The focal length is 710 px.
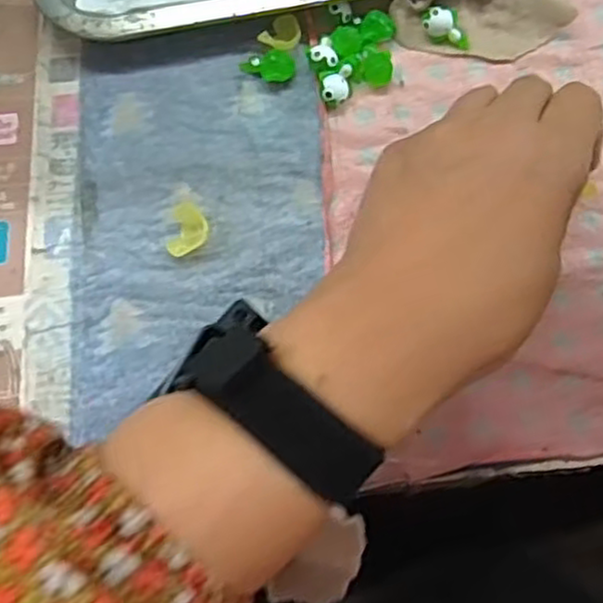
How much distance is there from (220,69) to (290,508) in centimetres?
22.1

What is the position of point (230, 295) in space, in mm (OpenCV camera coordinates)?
(-31, -6, 343)

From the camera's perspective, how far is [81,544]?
20.3 cm

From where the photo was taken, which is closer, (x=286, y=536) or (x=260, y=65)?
(x=286, y=536)

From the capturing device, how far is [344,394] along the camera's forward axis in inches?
8.94

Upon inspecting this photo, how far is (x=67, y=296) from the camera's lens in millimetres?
352

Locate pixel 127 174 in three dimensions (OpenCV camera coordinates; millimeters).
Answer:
(-81, -63, 351)

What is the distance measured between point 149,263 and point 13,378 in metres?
0.076

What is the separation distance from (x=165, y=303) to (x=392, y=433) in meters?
0.152

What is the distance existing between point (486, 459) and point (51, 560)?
0.663 ft

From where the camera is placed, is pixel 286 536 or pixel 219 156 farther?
pixel 219 156

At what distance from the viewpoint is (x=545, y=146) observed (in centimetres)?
24.0

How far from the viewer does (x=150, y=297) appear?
347mm

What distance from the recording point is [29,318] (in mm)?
354

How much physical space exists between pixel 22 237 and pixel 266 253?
11.4 centimetres

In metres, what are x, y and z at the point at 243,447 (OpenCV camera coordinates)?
(-0.015, 0.039, 0.222)

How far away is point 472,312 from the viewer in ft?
0.786

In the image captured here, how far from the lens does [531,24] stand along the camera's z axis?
12.90 inches

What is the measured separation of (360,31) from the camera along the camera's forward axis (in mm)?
334

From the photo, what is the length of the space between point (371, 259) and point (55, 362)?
0.581ft
